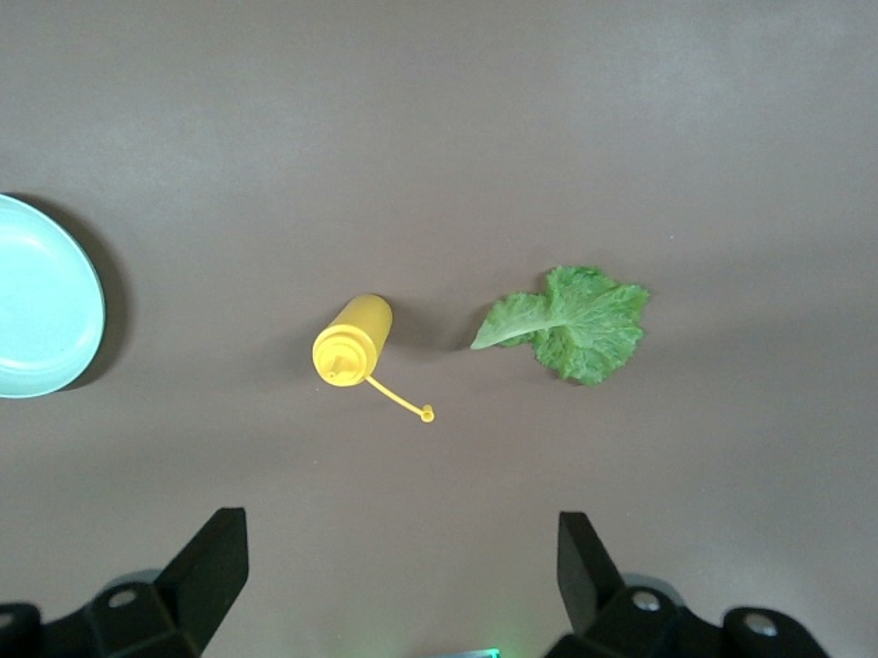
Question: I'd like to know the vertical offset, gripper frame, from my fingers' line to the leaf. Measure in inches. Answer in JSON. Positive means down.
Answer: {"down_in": -1}

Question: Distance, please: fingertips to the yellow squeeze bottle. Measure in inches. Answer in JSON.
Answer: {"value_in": 9}

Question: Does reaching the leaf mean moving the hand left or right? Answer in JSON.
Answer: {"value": "right"}

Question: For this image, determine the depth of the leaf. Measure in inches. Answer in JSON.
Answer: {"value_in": 20}

